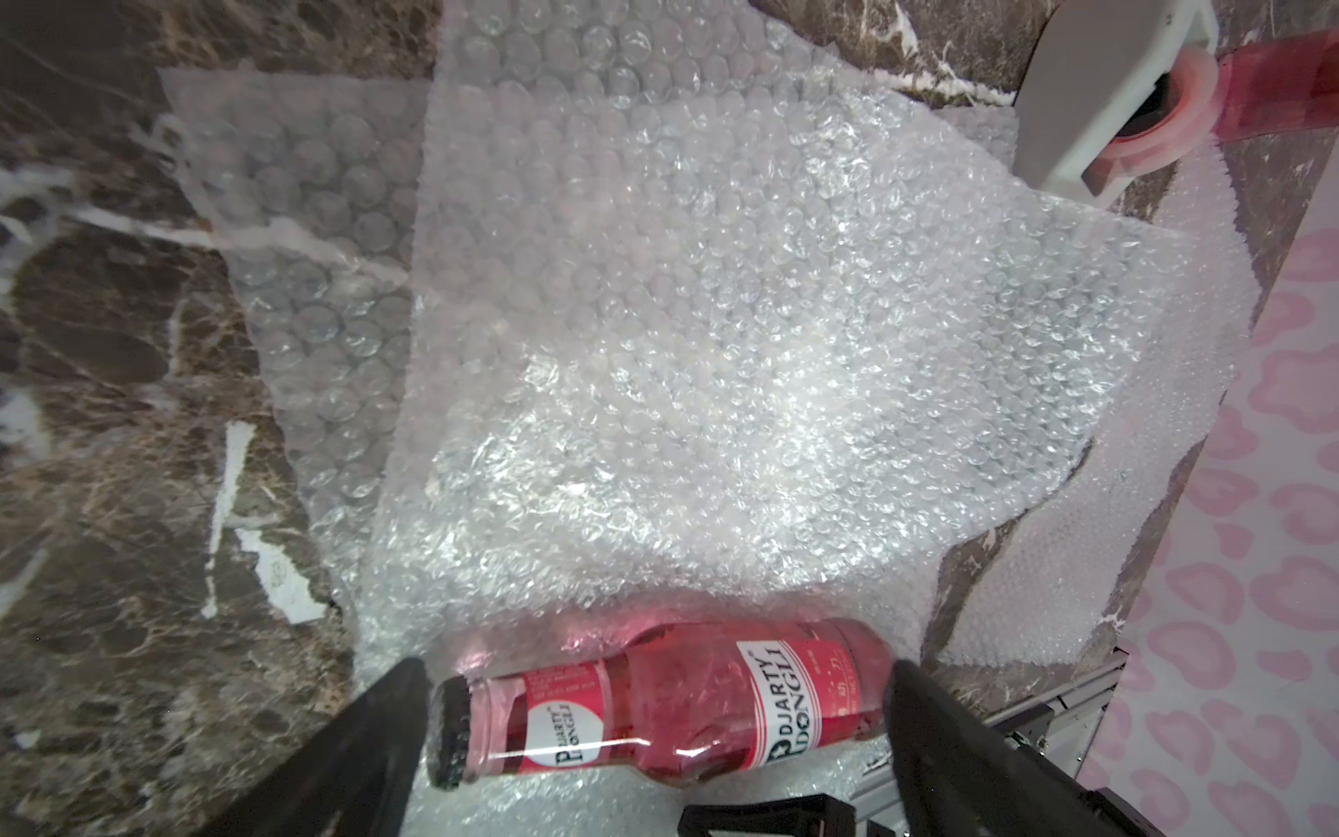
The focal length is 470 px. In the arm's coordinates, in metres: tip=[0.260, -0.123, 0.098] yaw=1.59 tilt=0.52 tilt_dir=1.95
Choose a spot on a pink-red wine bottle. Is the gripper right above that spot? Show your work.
Pink-red wine bottle: at (652, 713)
Spot straight below the gripper: (540, 501)
Offset right in the image ≈ 0.024 m
Offset up in the image ≈ -0.063 m
Image right, in the arm's axes = (cos(yaw), sin(yaw)) = (cos(1.59), sin(1.59)) = (-0.019, 1.000)
Image up, in the arm's axes = (-sin(yaw), cos(yaw)) = (-1.000, -0.019)
Move = offset right × image right + offset up × image up = 0.024 × (-0.019, 1.000) + (-0.063) × (-1.000, -0.019) = (0.063, 0.025) m
New position = tip + move = (0.260, -0.123) + (0.063, 0.025) = (0.323, -0.098) m
Distance to move = √(0.063² + 0.025²) = 0.068 m
Lined up (within 0.02 m)? 0.068 ≥ 0.02, so no
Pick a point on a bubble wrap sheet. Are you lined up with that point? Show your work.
Bubble wrap sheet: at (724, 326)
Spot straight below the gripper: (540, 501)
Offset right in the image ≈ 0.077 m
Offset up in the image ≈ 0.055 m
Image right, in the arm's axes = (cos(yaw), sin(yaw)) = (cos(1.59), sin(1.59)) = (-0.019, 1.000)
Image up, in the arm's axes = (-sin(yaw), cos(yaw)) = (-1.000, -0.019)
Move = offset right × image right + offset up × image up = 0.077 × (-0.019, 1.000) + 0.055 × (-1.000, -0.019) = (-0.056, 0.076) m
New position = tip + move = (0.260, -0.123) + (-0.056, 0.076) = (0.204, -0.047) m
Distance to move = √((-0.056)² + 0.076²) = 0.094 m
Lined up (within 0.02 m)? 0.094 ≥ 0.02, so no
